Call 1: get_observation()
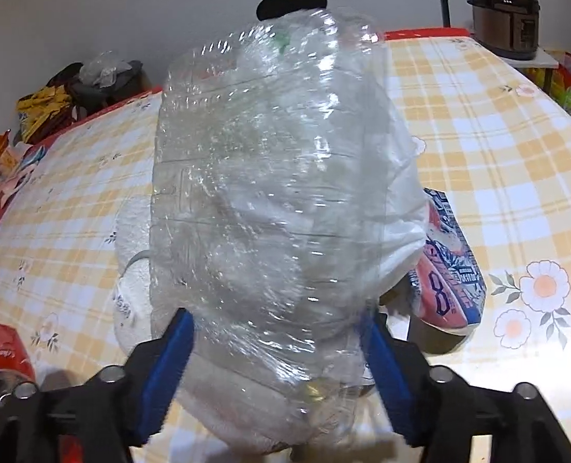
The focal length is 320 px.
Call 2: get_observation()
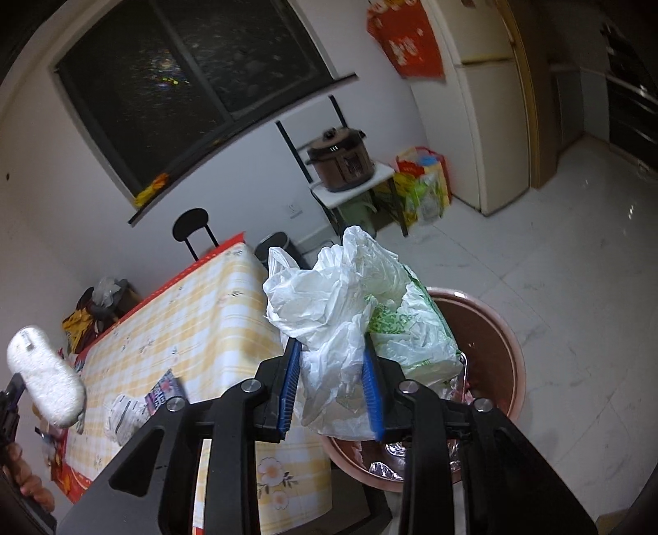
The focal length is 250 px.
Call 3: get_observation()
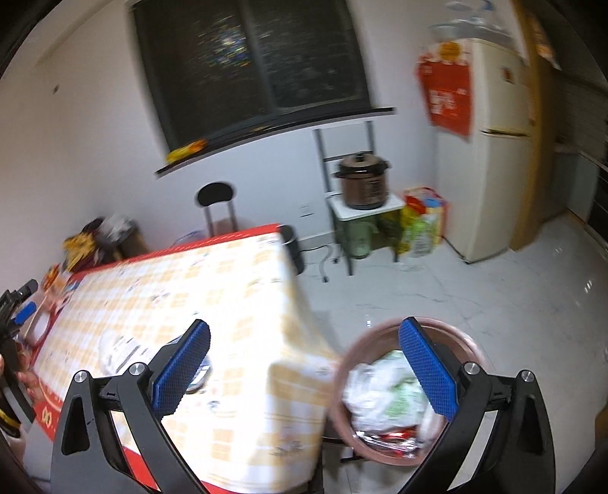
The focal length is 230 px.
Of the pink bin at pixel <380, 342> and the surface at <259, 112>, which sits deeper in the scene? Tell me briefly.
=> The surface at <259, 112> is further away.
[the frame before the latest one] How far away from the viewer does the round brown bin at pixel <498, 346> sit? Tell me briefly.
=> It's about 25.3 centimetres away.
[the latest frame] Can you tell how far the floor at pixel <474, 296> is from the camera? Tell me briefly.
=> Maybe 107.6 centimetres.
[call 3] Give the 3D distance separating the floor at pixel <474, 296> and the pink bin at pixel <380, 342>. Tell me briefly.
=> 111.4 centimetres
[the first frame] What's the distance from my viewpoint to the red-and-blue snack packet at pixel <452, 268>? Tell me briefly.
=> It's 17.4 centimetres away.
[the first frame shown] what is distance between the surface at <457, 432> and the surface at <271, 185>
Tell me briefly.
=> Straight line: 8.4 centimetres.
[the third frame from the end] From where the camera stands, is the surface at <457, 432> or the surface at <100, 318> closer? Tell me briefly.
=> The surface at <457, 432> is nearer the lens.
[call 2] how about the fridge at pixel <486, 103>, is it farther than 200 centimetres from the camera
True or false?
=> false
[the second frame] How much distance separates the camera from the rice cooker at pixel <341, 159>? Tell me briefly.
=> 103.2 centimetres from the camera.
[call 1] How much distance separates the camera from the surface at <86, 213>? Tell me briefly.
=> 40.2 centimetres or so.
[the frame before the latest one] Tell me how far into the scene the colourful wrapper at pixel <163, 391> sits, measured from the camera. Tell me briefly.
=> It's 33.3 centimetres away.
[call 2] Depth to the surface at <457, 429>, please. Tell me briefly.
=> The depth is 6.0 centimetres.
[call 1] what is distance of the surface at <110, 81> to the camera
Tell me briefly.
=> Looks like 103.7 centimetres.
